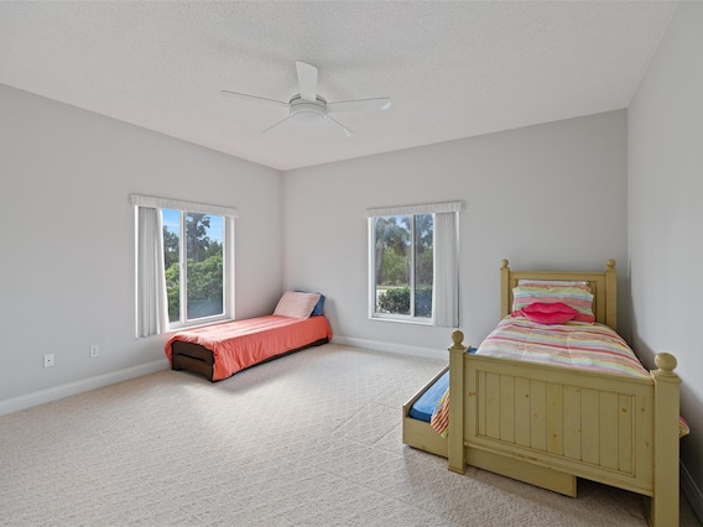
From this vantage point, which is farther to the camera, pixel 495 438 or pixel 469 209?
pixel 469 209

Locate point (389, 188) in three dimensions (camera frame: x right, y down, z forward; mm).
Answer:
(514, -996, 4368)

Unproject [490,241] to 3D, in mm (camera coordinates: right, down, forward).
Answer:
(1594, -247, 3689)

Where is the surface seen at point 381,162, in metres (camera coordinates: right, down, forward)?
(0.42, -1.35, 4.41)

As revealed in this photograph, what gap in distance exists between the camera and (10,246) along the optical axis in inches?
110

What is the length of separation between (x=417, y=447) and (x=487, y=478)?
0.44 meters

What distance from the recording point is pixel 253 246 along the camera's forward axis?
4888mm

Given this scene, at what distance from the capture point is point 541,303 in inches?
117

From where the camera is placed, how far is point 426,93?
275cm

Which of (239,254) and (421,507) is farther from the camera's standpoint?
(239,254)

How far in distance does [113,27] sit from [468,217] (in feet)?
11.3

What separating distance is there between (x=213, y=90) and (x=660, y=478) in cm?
369

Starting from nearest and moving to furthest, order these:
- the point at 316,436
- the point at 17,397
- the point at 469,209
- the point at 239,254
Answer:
the point at 316,436, the point at 17,397, the point at 469,209, the point at 239,254

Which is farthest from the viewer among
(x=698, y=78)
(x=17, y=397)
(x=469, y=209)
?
(x=469, y=209)

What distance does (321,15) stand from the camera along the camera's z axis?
189 cm

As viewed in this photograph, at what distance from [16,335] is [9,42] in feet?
7.17

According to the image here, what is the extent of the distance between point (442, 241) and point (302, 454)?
2.75m

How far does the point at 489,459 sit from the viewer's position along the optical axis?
1.87 metres

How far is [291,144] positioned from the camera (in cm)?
401

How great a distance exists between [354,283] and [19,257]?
3.36 m

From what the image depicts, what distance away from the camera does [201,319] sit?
4.31 metres

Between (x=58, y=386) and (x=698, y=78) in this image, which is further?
(x=58, y=386)

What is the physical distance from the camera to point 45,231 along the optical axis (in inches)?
118
